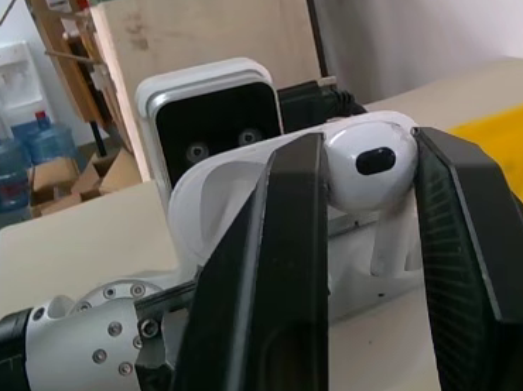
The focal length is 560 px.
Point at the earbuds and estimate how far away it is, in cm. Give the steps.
Pixel: (371, 165)
Endpoints: (369, 121), (374, 210)
Size in pixels = √((374 - 369)² + (210 - 121)²) = 89 px
Real size ≈ 1.5 cm
Distance from the camera = focal length × real size / size in pixels = 560 × 1.5 / 89 = 9.4 cm
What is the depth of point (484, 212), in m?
0.069
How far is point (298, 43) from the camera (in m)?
1.206
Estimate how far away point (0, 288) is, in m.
0.533
